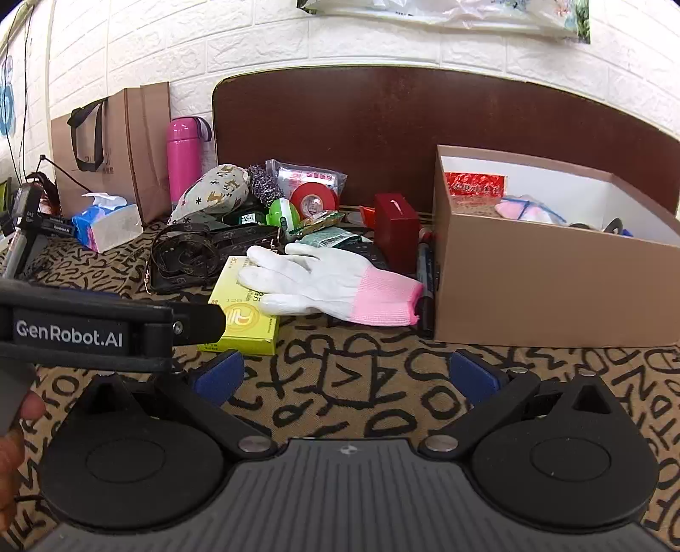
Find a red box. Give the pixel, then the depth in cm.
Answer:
[395, 229], 32.6 cm

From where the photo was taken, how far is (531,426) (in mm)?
57

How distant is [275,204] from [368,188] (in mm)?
153

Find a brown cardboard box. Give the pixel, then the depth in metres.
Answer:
(552,297), 0.213 metres

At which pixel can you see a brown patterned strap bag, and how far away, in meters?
(200,255), 0.341 meters

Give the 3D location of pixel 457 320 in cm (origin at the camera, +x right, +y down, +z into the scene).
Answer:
(8.8, 3.5, 24.7)

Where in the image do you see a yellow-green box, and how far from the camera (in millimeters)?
(242, 314), 255 millimeters

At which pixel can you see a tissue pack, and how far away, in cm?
[106,225], 40.6 cm

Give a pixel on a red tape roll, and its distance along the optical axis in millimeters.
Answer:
[313,200], 458 millimeters

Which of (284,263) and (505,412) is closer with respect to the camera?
(505,412)

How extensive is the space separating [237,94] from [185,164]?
0.498ft

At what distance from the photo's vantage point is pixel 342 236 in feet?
1.250

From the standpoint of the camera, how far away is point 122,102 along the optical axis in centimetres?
37.4

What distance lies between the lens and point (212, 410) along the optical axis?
6.8cm

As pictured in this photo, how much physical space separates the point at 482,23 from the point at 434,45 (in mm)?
86

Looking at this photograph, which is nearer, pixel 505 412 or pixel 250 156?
pixel 505 412

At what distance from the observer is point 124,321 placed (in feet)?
0.240

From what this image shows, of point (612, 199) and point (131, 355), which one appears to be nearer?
point (131, 355)

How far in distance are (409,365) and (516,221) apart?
133mm

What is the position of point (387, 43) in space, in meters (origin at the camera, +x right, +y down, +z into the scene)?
(0.057, -0.352, 0.381)

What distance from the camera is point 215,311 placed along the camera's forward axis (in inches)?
5.65

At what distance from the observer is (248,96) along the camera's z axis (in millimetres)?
442

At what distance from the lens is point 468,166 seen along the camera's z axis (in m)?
0.414
